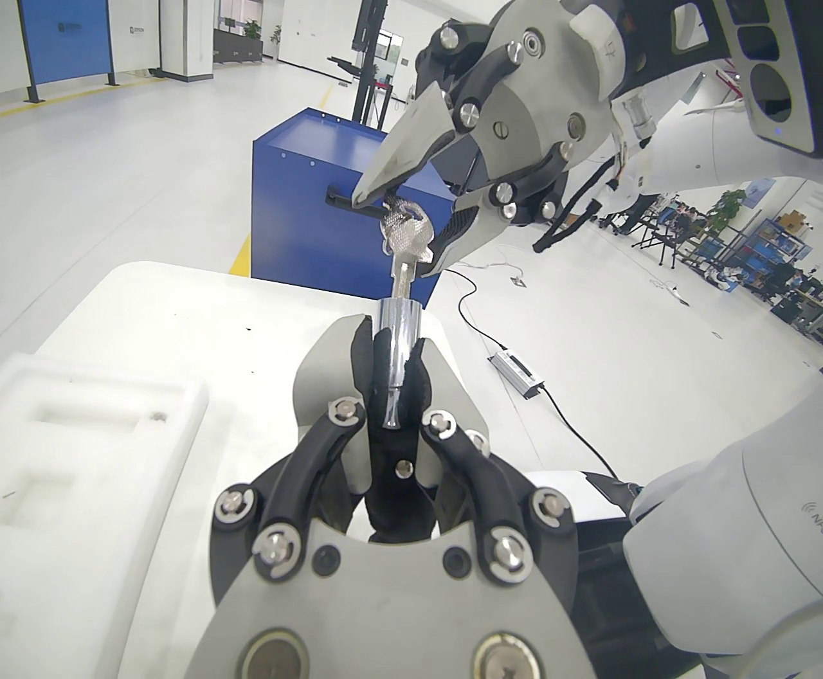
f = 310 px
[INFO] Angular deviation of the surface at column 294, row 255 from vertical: 2°
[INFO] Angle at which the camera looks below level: 36°
